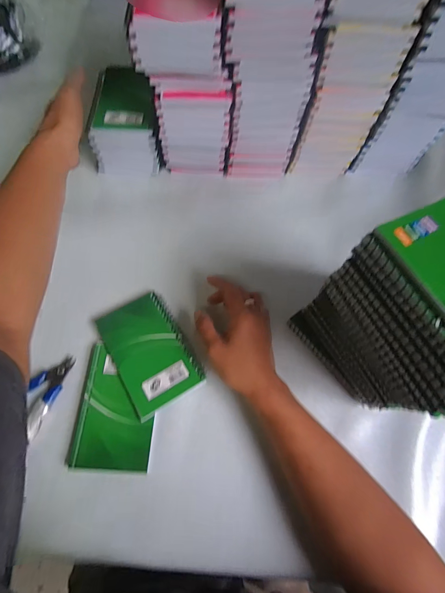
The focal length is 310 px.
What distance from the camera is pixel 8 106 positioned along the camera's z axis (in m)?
0.558

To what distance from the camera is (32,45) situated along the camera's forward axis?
53.4cm

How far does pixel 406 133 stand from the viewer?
424mm

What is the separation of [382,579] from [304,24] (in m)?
0.477

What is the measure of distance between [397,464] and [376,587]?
12.2cm

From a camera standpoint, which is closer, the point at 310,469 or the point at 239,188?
the point at 310,469

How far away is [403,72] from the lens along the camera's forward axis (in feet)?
1.119

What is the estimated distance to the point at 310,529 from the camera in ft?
0.905

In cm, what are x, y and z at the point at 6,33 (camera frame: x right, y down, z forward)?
(-36.2, -44.1, 51.5)

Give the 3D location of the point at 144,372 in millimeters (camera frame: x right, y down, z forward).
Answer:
(-88, 85, 345)

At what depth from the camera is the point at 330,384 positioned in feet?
1.149

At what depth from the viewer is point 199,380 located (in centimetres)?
34.7

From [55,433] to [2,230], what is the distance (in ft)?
0.695

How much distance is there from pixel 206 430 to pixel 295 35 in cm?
41.1

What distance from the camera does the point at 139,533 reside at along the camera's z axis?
11.50 inches

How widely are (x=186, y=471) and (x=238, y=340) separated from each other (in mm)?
147

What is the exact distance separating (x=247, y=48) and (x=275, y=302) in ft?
0.897

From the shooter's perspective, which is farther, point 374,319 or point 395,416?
point 395,416

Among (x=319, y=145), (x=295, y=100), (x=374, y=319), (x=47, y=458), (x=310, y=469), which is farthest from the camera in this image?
(x=319, y=145)

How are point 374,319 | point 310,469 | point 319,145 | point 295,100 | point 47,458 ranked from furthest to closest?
point 319,145 → point 295,100 → point 47,458 → point 310,469 → point 374,319

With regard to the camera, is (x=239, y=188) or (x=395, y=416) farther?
(x=239, y=188)

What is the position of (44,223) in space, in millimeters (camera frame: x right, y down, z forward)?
(-176, -73, 304)

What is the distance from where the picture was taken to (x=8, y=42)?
0.520m
